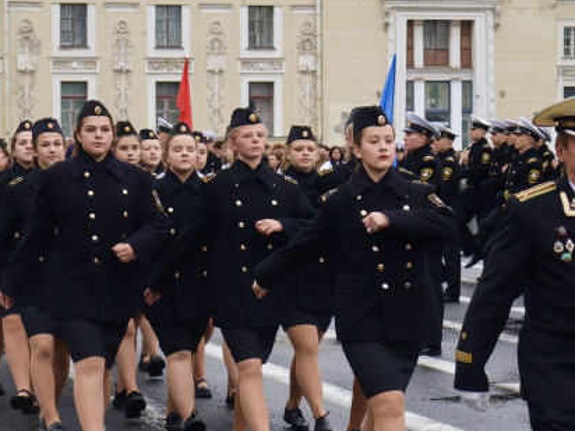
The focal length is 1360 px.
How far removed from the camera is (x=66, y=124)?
56276 mm

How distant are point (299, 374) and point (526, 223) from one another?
384cm

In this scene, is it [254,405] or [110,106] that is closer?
[254,405]

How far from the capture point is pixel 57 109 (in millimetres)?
54936

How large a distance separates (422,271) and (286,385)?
4541 millimetres

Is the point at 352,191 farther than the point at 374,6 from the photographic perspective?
No

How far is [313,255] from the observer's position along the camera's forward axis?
748cm

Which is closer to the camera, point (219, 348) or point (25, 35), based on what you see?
point (219, 348)

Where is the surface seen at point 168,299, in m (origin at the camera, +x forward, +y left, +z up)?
(9.29, 0.82, -0.57)

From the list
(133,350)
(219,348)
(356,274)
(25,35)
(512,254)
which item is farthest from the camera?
(25,35)

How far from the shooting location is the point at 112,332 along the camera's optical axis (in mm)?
8417

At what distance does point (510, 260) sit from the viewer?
5608mm

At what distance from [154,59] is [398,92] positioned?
1033 centimetres

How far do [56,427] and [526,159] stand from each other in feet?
31.5

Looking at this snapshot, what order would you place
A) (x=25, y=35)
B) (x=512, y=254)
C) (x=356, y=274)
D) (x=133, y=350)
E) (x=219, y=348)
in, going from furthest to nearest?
(x=25, y=35) > (x=219, y=348) > (x=133, y=350) > (x=356, y=274) > (x=512, y=254)

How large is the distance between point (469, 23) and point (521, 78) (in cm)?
330

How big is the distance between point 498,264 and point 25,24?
50.6 meters

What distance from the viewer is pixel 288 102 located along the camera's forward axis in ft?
186

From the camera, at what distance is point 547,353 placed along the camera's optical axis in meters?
5.59

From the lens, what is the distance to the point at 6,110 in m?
54.6

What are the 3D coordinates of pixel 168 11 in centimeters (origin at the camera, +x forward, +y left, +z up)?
(5590, 490, 837)

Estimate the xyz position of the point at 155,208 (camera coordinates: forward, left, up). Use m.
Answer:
(8.66, 0.84, 0.04)

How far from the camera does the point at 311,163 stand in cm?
1154
